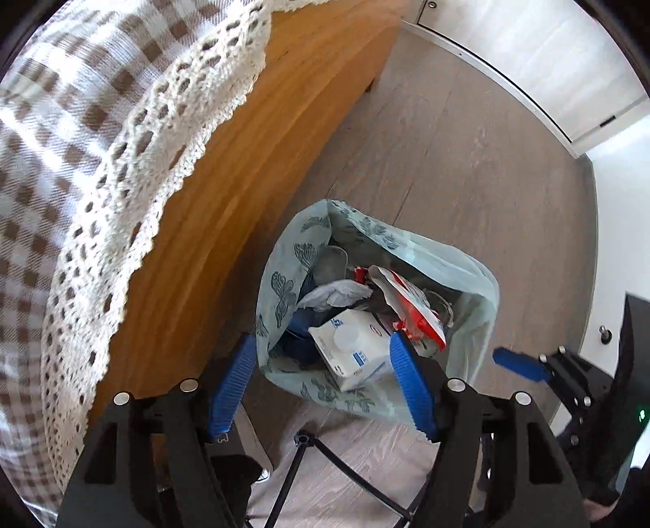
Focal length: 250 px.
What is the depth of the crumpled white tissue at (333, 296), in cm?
31.0
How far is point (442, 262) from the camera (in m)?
0.245
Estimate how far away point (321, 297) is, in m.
0.296
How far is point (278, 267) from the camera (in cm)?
23.6
